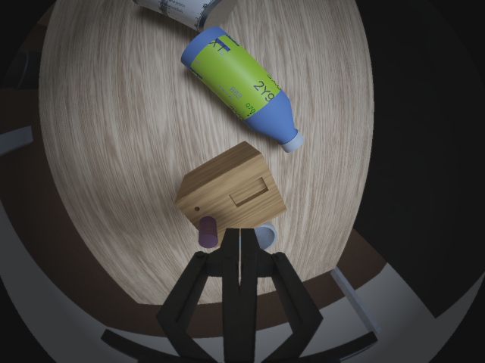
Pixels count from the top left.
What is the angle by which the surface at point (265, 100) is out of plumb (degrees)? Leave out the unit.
86
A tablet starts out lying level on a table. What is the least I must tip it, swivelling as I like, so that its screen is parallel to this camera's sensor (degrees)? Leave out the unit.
25
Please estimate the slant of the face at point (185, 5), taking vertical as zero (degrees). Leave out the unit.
42
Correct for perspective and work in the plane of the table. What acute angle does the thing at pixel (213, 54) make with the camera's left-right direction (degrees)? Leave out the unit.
47
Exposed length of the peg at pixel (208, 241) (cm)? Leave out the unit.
2.7
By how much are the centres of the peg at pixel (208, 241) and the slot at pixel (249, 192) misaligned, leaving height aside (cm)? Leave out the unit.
5.3
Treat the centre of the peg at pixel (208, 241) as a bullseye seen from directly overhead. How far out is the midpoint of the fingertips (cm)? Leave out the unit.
3.5
